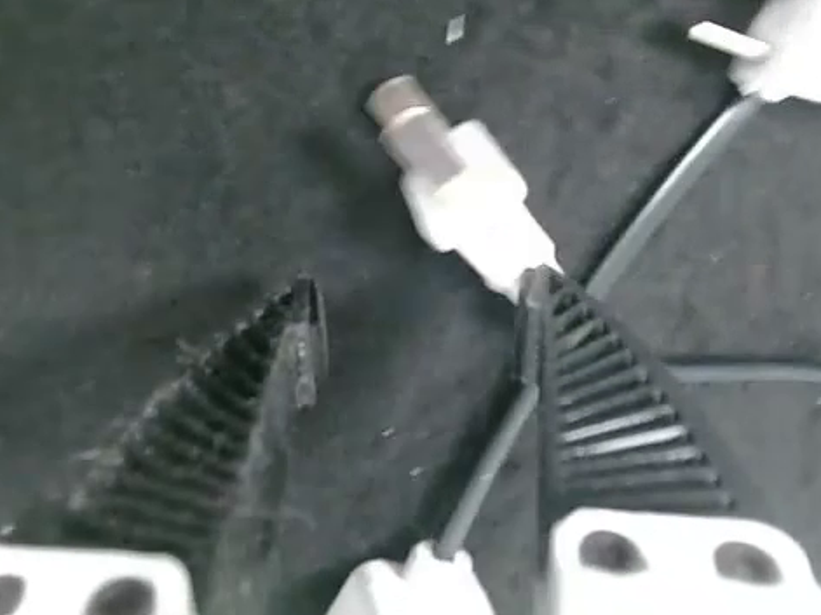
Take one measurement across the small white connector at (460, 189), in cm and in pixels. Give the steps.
True span ≈ 3.8 cm
Opposite edges: (387, 80), (519, 277)
Span in pixels = √((519 - 387)² + (277 - 80)²) = 237 px
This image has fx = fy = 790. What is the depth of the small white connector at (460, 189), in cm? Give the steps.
Distance = focal length × true span / span in pixels = 790 × 3.8 / 237 = 12.7 cm
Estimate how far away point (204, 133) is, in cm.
11.5
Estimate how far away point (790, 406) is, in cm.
17.3
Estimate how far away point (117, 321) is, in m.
0.122
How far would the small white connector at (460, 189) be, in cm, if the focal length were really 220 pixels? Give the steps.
Distance = focal length × true span / span in pixels = 220 × 3.8 / 237 = 3.5 cm
